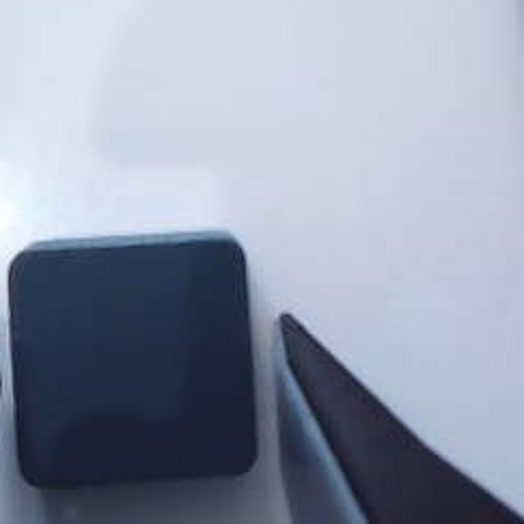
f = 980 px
How far should the jaws open to grab the navy cube? (Unit: cm) Just the number.
3.4
